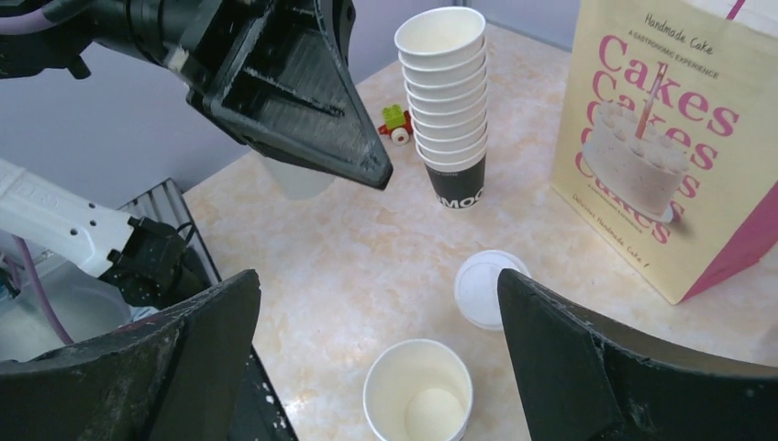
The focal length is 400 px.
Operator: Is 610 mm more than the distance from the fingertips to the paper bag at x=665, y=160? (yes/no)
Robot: yes
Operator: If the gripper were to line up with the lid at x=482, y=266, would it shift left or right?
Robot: Right for the lid at x=482, y=266.
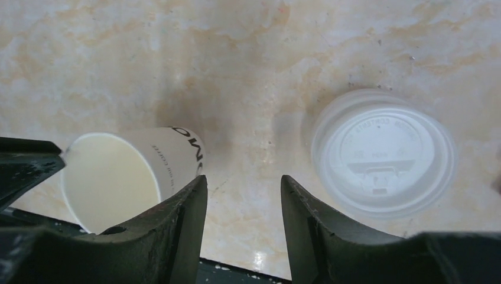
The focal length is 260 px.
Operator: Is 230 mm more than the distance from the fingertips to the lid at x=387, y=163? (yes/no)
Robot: yes
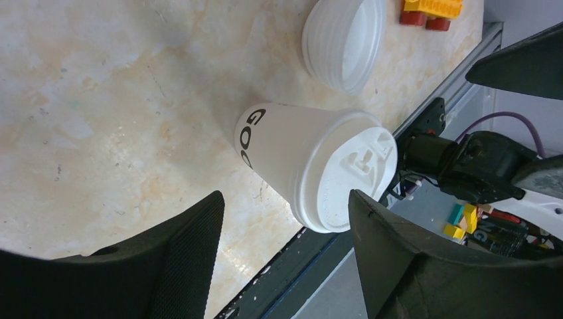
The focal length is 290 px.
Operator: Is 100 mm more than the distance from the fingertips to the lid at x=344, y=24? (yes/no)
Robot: no
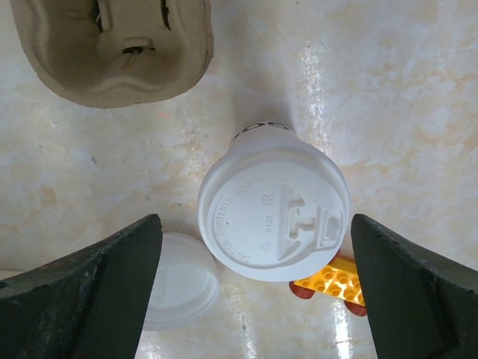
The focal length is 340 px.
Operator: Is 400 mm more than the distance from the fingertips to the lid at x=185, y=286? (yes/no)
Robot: yes
